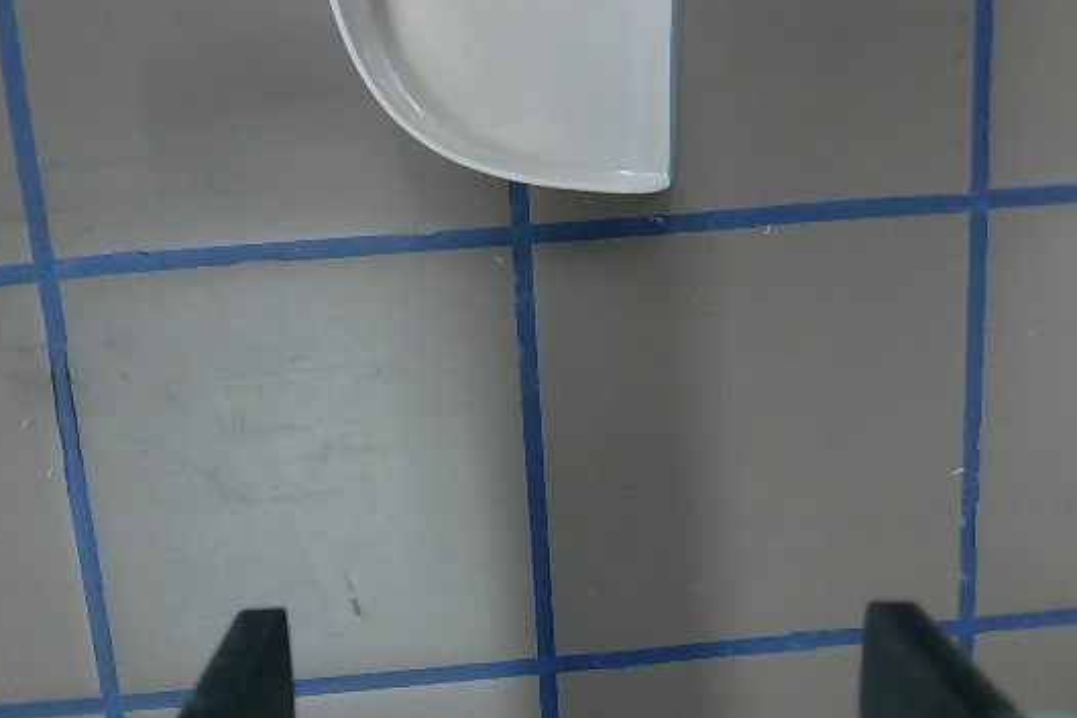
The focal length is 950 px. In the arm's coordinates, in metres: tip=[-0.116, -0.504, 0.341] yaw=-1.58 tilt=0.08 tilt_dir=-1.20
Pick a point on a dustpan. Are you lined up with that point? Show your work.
Dustpan: at (505, 23)
Where the gripper would land: (498, 342)
Offset right in the image: about 0.006 m
Offset up in the image: about 0.155 m
Image right, in the arm's axes = (cos(yaw), sin(yaw)) = (cos(-1.58), sin(-1.58)) = (-0.009, -1.000)
Image up, in the arm's axes = (-sin(yaw), cos(yaw)) = (1.000, -0.009)
Move = offset right * image right + offset up * image up = 0.006 * (-0.009, -1.000) + 0.155 * (1.000, -0.009) = (0.155, -0.007) m
Target = tip + move = (-0.116, -0.504) + (0.155, -0.007) = (0.039, -0.511) m
Distance to move = sqrt(0.155^2 + (-0.007)^2) = 0.155 m
Lined up (within 0.02 m)? 0.155 >= 0.02, so no
